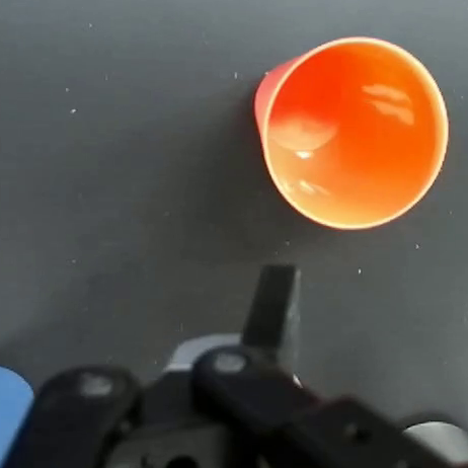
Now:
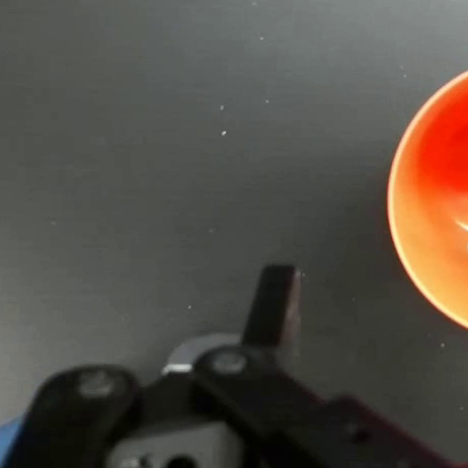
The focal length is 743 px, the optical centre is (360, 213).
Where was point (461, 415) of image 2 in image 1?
[309, 292]
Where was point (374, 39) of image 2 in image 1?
[189, 15]
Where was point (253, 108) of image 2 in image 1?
[97, 87]
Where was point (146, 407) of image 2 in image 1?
on the gripper
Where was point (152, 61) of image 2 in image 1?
out of view
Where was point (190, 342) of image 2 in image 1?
[82, 289]
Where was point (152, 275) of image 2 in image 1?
[34, 241]
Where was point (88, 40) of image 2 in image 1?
out of view
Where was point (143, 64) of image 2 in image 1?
out of view
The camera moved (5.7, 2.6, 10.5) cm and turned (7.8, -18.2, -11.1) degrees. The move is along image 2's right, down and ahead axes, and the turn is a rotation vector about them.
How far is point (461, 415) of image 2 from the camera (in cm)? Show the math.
Same point in image 1: (309, 292)
Lens distortion: small
With the camera's turn undone = (309, 292) rotated by (-7.8, 18.2, 11.1) degrees = (524, 412)
Shift in x = 524 − 461 = 63 px
Pixels from centre = 524 − 360 = 164 px
Depth = (focal length × move right − pixels from centre × move ahead) ÷ shift = (743 × 5.7 − 164 × 10.5) ÷ 63 = (4235.1 − 1722) ÷ 63 = 2513.1 ÷ 63 = 39.9 cm
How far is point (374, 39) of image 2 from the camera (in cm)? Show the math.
Same point in image 1: (189, 15)
Lens distortion: small
With the camera's turn undone = (189, 15) rotated by (-7.8, 18.2, 11.1) degrees = (458, 117)
Shift in x = 458 − 374 = 84 px
Pixels from centre = 458 − 360 = 98 px
Depth = (focal length × move right − pixels from centre × move ahead) ÷ shift = (743 × 5.7 − 98 × 10.5) ÷ 84 = (4235.1 − 1029) ÷ 84 = 3206.1 ÷ 84 = 38.2 cm
